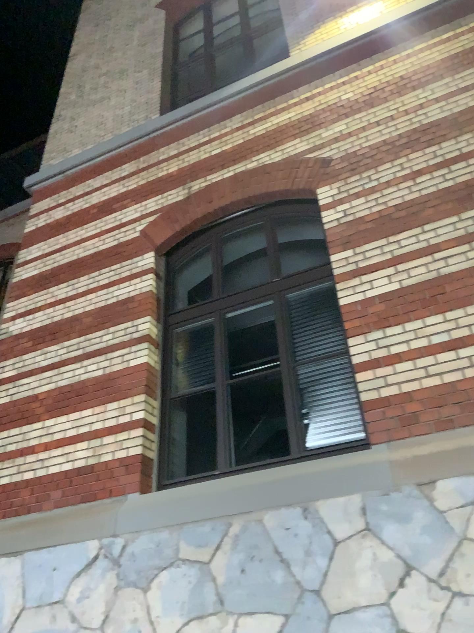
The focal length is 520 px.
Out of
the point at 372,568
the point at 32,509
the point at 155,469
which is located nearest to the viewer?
the point at 372,568

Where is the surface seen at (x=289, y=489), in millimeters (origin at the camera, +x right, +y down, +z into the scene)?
(322, 1091, 3197)

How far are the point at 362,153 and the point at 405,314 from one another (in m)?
1.74

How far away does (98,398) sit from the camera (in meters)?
4.43

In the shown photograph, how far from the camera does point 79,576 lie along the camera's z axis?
11.5ft

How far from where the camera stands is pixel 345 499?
304 centimetres

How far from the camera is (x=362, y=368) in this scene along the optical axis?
11.6 ft

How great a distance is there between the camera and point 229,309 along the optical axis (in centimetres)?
470

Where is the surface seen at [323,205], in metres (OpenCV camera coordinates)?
(0.76, -0.91, 4.55)

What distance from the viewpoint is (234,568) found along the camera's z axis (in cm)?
311

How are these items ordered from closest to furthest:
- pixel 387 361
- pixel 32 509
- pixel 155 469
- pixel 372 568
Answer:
pixel 372 568 → pixel 387 361 → pixel 32 509 → pixel 155 469

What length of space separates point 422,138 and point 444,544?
3.20 meters

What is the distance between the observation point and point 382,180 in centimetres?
436

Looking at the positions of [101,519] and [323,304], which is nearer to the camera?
[101,519]

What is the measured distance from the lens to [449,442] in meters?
2.97

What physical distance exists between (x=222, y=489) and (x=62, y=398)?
195cm

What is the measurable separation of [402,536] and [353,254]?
2075 mm

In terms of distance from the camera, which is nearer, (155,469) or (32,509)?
(32,509)

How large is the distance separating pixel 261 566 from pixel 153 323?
232 centimetres

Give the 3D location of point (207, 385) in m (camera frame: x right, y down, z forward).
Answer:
(-0.24, 0.63, 4.41)

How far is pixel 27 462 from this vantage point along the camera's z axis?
4.37m

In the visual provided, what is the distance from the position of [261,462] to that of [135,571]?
3.63 feet
